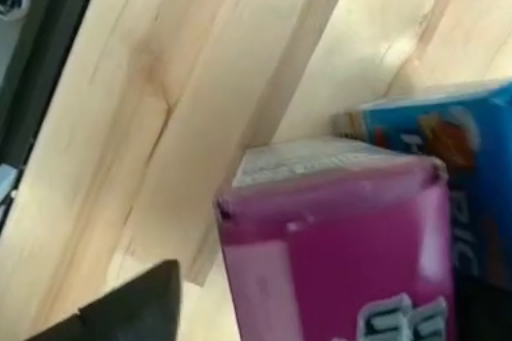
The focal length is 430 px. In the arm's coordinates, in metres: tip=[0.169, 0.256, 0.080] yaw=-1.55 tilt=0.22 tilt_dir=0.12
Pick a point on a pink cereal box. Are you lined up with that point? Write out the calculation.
Pink cereal box: at (342, 300)
Where the gripper would land: (304, 273)
Offset right in the image ≈ 0.003 m
Offset up in the image ≈ 0.006 m, after correcting for the viewing angle (in raw pixels, the point is below the landing spot)
Image right, in the arm's axes = (cos(yaw), sin(yaw)) = (cos(-1.55), sin(-1.55)) = (0.021, -1.000)
Image up, in the arm's axes = (-sin(yaw), cos(yaw)) = (1.000, 0.021)
Move = offset right * image right + offset up * image up = 0.003 * (0.021, -1.000) + 0.006 * (1.000, 0.021) = (0.006, -0.003) m
Target = tip + move = (0.169, 0.256) + (0.006, -0.003) = (0.175, 0.253) m
Length of the move = sqrt(0.006^2 + (-0.003)^2) = 0.007 m
Lined up (within 0.02 m)? 0.007 < 0.02, so yes
